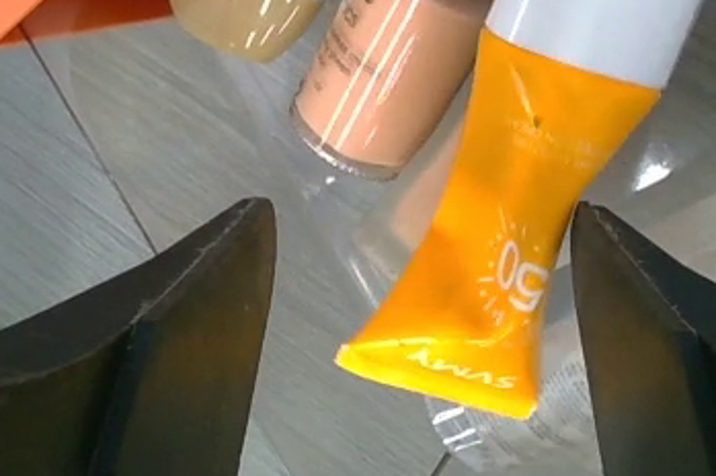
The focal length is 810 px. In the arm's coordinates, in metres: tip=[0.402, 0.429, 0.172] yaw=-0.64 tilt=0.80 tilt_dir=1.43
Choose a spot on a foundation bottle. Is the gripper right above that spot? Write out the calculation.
Foundation bottle: pixel (396, 54)
Where the gripper would land: (465, 189)
Gap right in the picture ≈ -0.021 m
Gap up in the picture ≈ 0.025 m
Picture right, in the arm's axes = (cos(yaw), sin(yaw)) = (cos(-0.64), sin(-0.64)) = (0.802, -0.597)
Picture up, in the arm's axes = (-sin(yaw), cos(yaw)) = (0.597, 0.802)
Move = gap right × picture right + gap up × picture up = -0.021 × (0.802, -0.597) + 0.025 × (0.597, 0.802) = (-0.002, 0.033) m
New position = tip + move = (0.402, 0.429) + (-0.002, 0.033) = (0.400, 0.462) m
Distance to move = √((-0.002)² + 0.033²) = 0.033 m
Lined up (within 0.02 m)? 0.033 ≥ 0.02, so no
